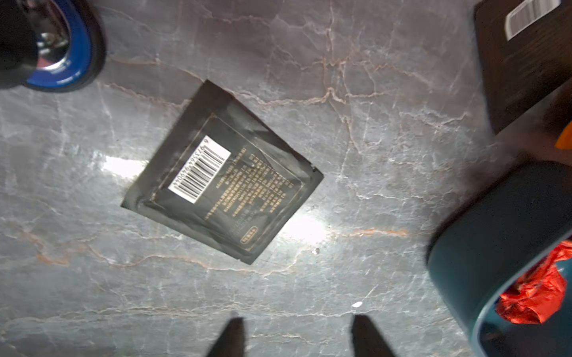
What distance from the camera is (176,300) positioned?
0.189 m

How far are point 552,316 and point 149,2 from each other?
485 millimetres

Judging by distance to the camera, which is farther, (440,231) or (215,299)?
(440,231)

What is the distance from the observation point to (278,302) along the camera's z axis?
0.214 m

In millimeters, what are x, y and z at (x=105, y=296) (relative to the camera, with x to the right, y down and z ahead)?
(-113, 70, 174)

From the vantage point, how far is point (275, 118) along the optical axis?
0.153 m

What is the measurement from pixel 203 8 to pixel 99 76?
55 millimetres

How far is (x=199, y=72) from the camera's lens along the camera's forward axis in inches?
5.31

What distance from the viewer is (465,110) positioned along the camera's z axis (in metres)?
0.183

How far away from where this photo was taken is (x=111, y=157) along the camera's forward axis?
142mm

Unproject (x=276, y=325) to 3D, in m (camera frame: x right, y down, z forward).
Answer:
(-0.007, 0.116, 0.225)

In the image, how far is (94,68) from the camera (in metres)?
0.120

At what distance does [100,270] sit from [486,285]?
0.245m

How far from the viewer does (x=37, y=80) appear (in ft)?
0.373

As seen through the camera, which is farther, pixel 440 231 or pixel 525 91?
pixel 440 231

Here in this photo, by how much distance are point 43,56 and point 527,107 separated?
0.948 feet

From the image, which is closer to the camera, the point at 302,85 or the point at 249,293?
the point at 302,85

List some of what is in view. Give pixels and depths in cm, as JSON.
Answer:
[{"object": "box", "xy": [497, 238], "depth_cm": 18.4}, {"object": "black bag", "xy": [221, 173], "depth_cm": 15.9}, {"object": "table", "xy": [333, 65], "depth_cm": 14.9}]
